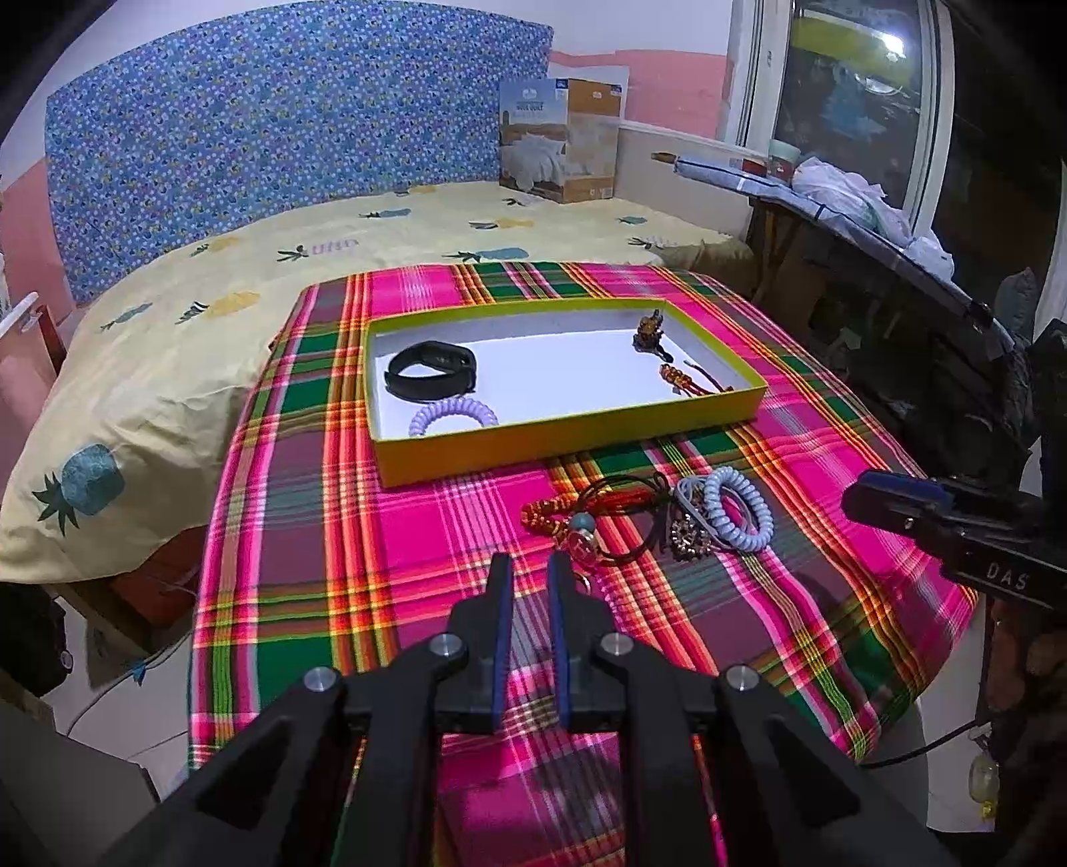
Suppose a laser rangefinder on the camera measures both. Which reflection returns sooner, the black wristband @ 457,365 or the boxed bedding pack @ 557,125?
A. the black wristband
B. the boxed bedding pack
A

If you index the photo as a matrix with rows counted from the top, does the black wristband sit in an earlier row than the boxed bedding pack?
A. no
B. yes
A

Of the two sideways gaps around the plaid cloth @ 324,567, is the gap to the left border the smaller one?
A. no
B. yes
B

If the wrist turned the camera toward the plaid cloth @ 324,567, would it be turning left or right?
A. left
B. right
A

